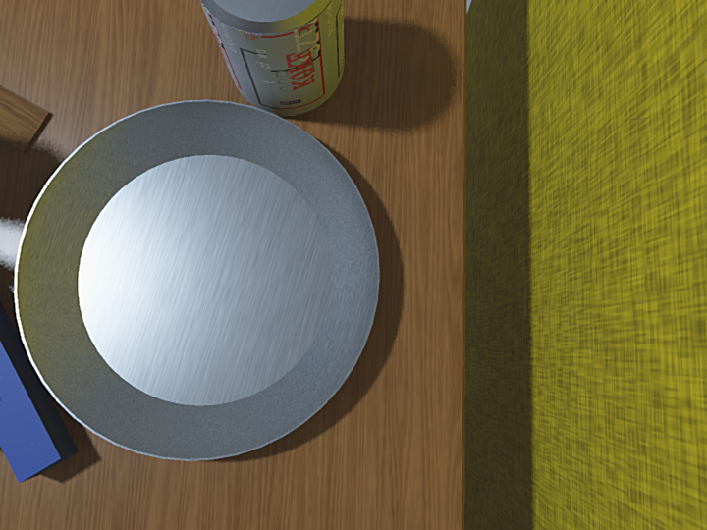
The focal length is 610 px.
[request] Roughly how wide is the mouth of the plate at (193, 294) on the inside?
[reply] 0.21m
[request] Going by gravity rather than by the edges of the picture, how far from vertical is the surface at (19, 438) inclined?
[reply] 90 degrees
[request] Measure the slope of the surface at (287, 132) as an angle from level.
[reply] 38 degrees
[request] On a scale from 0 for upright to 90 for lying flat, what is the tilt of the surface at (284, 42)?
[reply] 0 degrees
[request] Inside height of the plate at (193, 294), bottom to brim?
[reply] 0.02m
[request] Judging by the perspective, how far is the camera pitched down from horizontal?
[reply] 82 degrees
